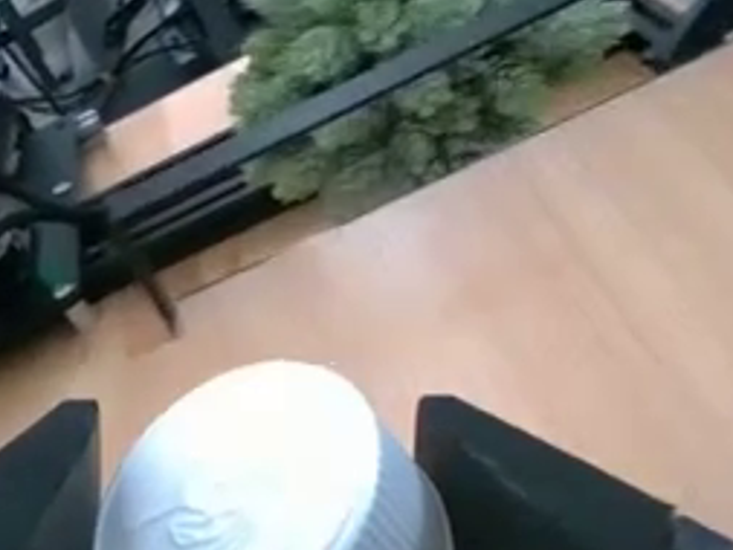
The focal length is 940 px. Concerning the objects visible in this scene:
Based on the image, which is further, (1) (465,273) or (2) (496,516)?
(1) (465,273)

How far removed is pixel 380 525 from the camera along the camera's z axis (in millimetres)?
83

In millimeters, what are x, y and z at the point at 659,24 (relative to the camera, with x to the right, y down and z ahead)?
(127, -112, 454)

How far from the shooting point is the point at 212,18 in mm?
2005

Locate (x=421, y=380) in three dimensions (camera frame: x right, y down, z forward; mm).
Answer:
(10, 21, 189)

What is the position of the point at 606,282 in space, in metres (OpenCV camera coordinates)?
(0.044, 0.001, 0.192)

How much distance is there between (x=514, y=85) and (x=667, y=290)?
0.181 m

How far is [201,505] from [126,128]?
0.568 metres

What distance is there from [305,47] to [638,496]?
0.945 feet

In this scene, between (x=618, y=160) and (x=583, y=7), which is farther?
(x=583, y=7)

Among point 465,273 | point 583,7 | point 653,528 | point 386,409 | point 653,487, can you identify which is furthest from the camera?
point 583,7

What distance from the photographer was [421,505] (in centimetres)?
9.0

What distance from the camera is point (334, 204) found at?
14.97 inches

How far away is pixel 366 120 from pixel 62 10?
1900 millimetres

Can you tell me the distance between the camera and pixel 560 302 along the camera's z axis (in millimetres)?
192

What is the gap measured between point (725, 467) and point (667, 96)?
0.101 m

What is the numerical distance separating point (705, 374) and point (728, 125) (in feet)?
0.221

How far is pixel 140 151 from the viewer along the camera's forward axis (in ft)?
1.915

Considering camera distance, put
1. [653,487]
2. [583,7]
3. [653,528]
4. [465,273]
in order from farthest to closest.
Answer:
[583,7] → [465,273] → [653,487] → [653,528]

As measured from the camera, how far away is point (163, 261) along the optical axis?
50.1cm

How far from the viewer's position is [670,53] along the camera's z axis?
44.2 cm

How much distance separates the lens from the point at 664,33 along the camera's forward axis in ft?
1.472

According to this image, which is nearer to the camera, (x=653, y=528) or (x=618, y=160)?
(x=653, y=528)
